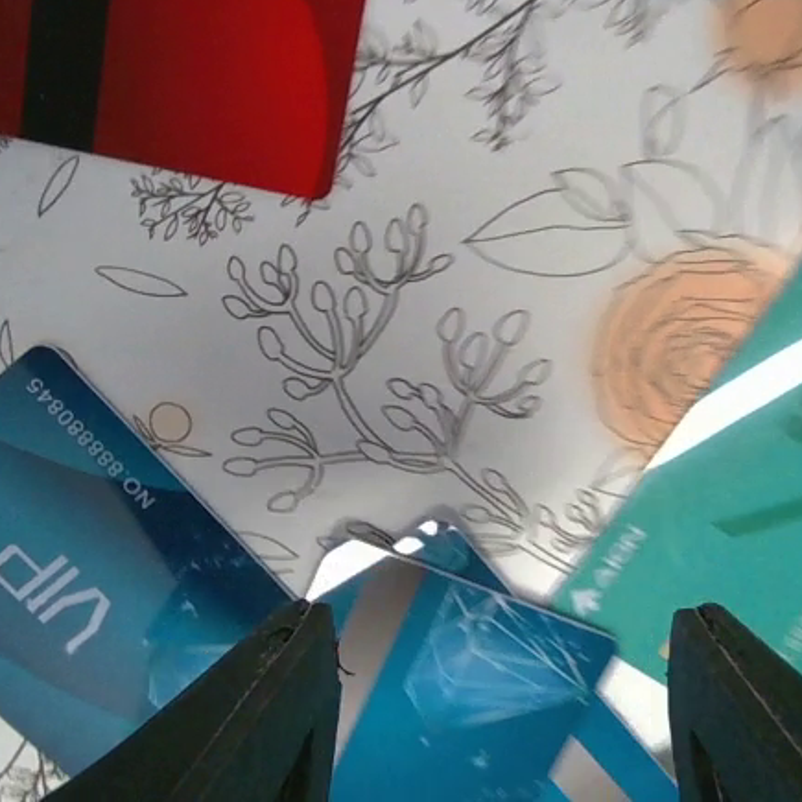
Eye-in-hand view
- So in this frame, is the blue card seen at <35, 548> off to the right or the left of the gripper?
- left
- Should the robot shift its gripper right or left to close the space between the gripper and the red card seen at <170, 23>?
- left
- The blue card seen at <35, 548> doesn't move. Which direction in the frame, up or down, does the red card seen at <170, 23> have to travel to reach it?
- down
